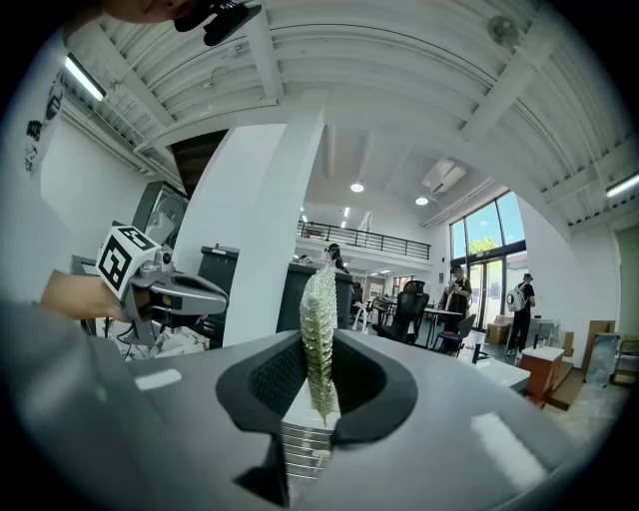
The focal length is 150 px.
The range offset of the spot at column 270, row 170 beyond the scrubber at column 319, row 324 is 67.8 centimeters.
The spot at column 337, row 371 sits 9.1 centimeters from the camera.
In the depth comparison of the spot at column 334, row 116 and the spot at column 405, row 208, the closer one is the spot at column 334, row 116.
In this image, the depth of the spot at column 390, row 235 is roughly 602.9 centimeters.
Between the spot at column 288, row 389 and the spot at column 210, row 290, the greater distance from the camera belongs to the spot at column 210, row 290.
